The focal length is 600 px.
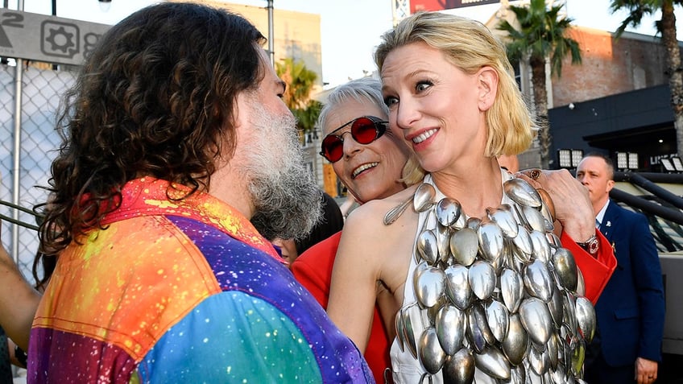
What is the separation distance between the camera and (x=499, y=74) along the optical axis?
2.04m

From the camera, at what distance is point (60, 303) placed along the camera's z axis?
3.54 feet

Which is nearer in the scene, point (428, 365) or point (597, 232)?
point (428, 365)

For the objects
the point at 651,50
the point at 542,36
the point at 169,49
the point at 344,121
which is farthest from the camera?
the point at 651,50

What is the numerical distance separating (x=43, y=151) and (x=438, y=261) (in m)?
3.40

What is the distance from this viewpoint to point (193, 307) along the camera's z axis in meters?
0.93

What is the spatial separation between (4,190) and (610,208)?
14.3ft

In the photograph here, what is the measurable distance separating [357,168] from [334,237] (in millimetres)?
512

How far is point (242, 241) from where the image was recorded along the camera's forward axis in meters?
1.11

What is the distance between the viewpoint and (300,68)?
104 feet

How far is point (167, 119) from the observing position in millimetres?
1172

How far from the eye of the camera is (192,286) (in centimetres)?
95

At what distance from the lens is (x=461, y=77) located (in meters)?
1.96

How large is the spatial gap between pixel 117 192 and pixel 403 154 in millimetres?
1738

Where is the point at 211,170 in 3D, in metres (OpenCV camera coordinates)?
(-0.26, -0.04, 1.21)

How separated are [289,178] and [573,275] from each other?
101 centimetres

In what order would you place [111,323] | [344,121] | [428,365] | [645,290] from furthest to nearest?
[645,290]
[344,121]
[428,365]
[111,323]

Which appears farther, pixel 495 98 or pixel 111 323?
pixel 495 98

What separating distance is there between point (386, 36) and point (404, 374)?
1.14m

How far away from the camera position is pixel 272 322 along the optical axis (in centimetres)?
94

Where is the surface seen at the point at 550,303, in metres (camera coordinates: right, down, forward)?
(0.65, 0.35, 1.85)

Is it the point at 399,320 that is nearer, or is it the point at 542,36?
the point at 399,320

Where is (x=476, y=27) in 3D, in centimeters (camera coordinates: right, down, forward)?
(45, -55, 199)
